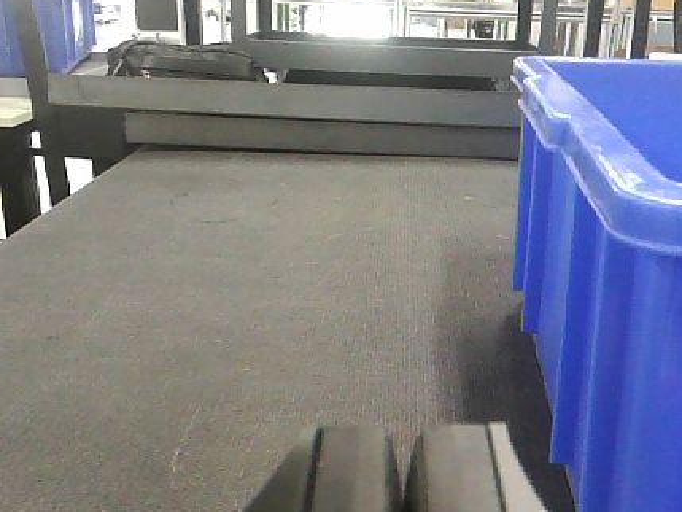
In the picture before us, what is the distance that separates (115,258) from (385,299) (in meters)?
0.239

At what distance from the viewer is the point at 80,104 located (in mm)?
969

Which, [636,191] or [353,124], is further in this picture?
[353,124]

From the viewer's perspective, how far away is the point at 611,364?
26.8 cm

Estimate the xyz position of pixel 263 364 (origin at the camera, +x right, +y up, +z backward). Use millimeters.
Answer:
(-49, -68, -492)

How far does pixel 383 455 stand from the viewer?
0.096 meters

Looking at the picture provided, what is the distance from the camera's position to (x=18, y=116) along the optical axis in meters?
1.326

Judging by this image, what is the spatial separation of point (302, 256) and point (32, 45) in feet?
2.356

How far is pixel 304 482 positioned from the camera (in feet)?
0.302

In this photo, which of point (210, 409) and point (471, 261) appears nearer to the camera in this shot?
point (210, 409)

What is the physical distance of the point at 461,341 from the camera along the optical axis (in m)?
0.524

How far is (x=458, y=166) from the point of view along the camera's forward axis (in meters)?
0.942

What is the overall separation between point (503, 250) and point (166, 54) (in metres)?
0.756

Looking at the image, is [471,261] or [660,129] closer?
[660,129]

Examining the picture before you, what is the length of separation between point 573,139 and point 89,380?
32.1cm

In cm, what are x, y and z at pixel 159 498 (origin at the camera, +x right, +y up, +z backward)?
(-8.4, -11.3, -37.3)

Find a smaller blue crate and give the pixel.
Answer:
(10, 21)

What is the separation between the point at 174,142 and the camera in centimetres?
100.1
